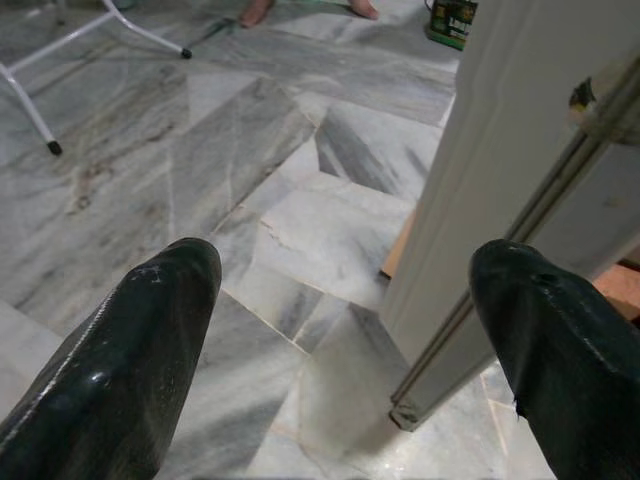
the point at (x=41, y=337)-to-point at (x=121, y=177) depth gap ... 24.9 centimetres
sensor-to-floor seen at (x=250, y=180) distance ... 105.3 centimetres
deeper object, the point at (x=410, y=464) vs the point at (x=378, y=241) ... The point at (x=378, y=241)
